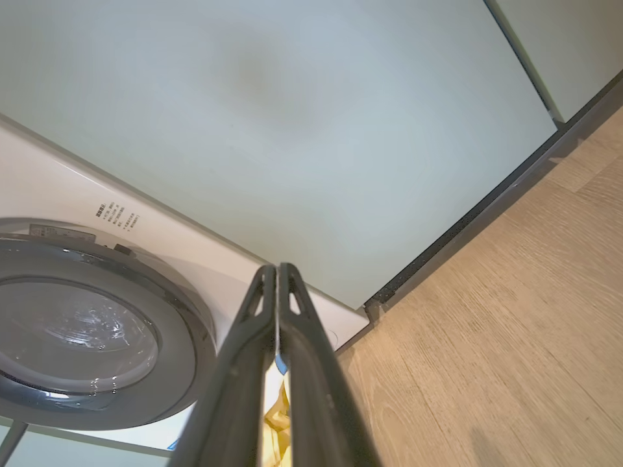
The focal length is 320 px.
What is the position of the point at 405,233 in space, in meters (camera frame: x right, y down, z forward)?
(0.147, 0.000, 0.515)

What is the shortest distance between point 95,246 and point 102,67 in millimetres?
203

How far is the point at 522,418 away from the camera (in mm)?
410

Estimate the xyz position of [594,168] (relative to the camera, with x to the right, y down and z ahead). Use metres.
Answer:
(0.424, -0.098, 0.500)

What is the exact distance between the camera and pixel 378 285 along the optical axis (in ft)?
1.857

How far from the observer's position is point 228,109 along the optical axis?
0.346 metres

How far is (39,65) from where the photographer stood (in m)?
0.274

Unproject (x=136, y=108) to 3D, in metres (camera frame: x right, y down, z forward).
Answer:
(-0.187, -0.134, 0.320)

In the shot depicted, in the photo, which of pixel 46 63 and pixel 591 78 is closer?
pixel 46 63

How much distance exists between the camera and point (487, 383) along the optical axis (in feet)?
1.498

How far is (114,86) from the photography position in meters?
0.303

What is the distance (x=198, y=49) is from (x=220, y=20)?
0.117 feet

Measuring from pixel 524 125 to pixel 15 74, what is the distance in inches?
24.21

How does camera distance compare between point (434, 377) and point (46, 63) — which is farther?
point (434, 377)

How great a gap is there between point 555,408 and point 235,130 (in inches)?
19.76

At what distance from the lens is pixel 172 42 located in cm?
29.9

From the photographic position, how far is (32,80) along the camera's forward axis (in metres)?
0.279

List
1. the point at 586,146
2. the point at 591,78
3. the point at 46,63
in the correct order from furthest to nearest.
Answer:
1. the point at 586,146
2. the point at 591,78
3. the point at 46,63

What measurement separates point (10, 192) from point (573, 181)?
773mm

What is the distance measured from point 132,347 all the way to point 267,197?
0.362 metres

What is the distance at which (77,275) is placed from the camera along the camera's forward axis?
381mm

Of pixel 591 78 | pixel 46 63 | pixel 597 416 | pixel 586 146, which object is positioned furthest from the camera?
pixel 586 146

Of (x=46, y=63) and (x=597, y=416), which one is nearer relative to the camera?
(x=46, y=63)
